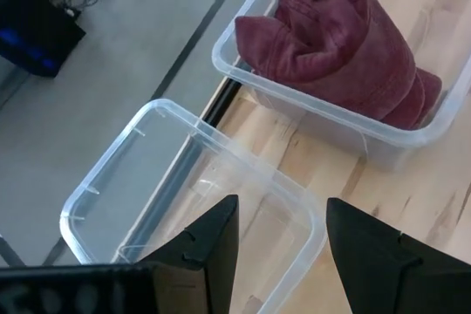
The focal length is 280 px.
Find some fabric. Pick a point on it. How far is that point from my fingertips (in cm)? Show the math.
Where the fingertips would meet: at (286, 209), depth ≈ 11.0 cm
Fabric: at (329, 48), depth ≈ 29.5 cm
Forward = object depth − fingertip depth = 29.5 − 11.0 = 18.5 cm
Right of the fingertips ≈ 6.2 cm
Down from the fingertips ≈ -13.6 cm
Distance = √(forward² + right² + down²) = √(18.5² + 6.2² + (-13.6)²) = 23.8 cm
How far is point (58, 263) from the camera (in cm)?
156.3
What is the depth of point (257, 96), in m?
0.403
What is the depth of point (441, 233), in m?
0.324
